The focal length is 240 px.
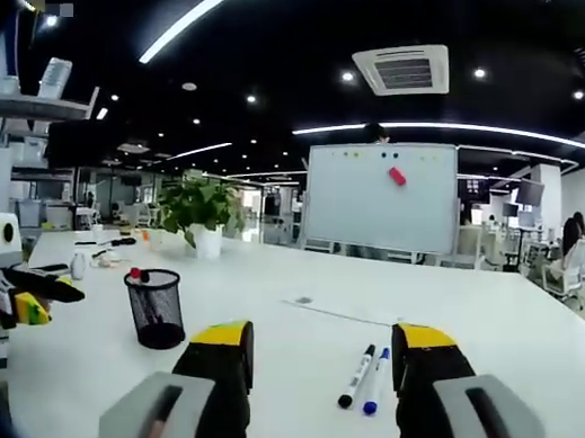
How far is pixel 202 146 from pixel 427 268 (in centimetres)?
565.9

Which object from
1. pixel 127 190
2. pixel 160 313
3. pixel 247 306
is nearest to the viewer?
pixel 160 313

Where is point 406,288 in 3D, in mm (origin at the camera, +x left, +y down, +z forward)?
(-321, 201, 602)

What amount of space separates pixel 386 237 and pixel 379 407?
3.818ft

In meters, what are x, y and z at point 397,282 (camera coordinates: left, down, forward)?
(-0.322, 0.197, 0.669)

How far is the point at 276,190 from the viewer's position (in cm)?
506.7

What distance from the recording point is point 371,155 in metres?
1.30

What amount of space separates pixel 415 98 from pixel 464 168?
300.8cm

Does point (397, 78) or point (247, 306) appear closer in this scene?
point (247, 306)

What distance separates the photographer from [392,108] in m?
3.24

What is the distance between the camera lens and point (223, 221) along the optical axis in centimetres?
87.5

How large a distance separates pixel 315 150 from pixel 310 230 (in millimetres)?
518

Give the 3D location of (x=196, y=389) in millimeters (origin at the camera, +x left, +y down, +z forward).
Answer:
(29, 49, 52)

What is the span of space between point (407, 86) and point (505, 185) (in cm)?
442.9

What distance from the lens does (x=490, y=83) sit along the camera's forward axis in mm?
1879

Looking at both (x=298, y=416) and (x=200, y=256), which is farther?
(x=200, y=256)

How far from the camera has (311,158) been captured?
1508 mm

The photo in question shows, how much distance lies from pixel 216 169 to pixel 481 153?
21.417 feet

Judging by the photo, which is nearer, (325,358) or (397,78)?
(325,358)

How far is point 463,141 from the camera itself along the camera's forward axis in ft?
12.35

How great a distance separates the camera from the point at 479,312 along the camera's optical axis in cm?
38.2

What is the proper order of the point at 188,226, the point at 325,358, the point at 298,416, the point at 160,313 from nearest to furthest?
the point at 298,416 < the point at 160,313 < the point at 325,358 < the point at 188,226

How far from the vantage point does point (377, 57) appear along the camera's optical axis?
72.36 inches
